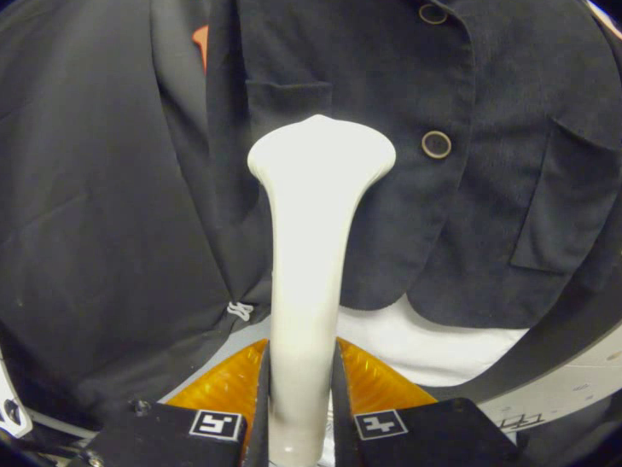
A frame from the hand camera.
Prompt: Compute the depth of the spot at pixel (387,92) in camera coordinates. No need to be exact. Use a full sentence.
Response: The distance from the camera to the spot at pixel (387,92) is 7 inches.

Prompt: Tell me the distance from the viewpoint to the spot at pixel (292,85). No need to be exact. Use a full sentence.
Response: The spot at pixel (292,85) lies at roughly 8 inches from the camera.

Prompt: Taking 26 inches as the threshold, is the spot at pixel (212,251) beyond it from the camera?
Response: Yes

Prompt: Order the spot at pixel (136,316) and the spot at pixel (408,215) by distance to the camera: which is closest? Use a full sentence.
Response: In this photo, of the spot at pixel (136,316) and the spot at pixel (408,215), the one closer to the camera is the spot at pixel (408,215).

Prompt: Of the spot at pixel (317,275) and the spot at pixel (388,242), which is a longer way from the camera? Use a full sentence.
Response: Of the spot at pixel (317,275) and the spot at pixel (388,242), the one farther from the camera is the spot at pixel (388,242).

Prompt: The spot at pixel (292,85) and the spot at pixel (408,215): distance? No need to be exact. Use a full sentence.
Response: Going straight from the spot at pixel (292,85) to the spot at pixel (408,215) covers 6 inches.

